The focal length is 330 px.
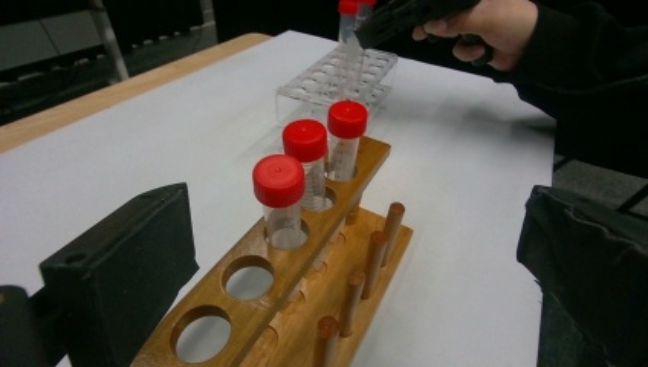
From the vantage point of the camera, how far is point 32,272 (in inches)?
9.36

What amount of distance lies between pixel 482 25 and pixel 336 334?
32.1 centimetres

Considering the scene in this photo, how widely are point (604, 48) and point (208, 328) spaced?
43.6 centimetres

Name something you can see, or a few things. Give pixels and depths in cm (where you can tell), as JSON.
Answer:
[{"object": "clear rack", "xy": [336, 81]}, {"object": "wooden rack", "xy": [306, 268], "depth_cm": 16.0}]

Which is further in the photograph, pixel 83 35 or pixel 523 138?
pixel 83 35

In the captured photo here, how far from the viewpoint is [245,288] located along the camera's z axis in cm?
23.8

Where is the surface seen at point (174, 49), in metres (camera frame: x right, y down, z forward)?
(-0.988, -0.890, 2.187)

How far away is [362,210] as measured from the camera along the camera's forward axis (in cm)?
28.1

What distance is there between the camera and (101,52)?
6.450 feet

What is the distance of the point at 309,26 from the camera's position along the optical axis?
1309mm

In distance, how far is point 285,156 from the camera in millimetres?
137

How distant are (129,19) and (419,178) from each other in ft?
7.723

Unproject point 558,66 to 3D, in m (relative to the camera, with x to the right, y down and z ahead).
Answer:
(0.241, -0.121, 0.339)

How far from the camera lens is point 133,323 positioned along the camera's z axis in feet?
0.222

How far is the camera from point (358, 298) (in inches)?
6.74

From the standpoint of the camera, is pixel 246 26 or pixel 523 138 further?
pixel 246 26

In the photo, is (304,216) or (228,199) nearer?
(304,216)

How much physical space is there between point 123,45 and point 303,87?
2256mm
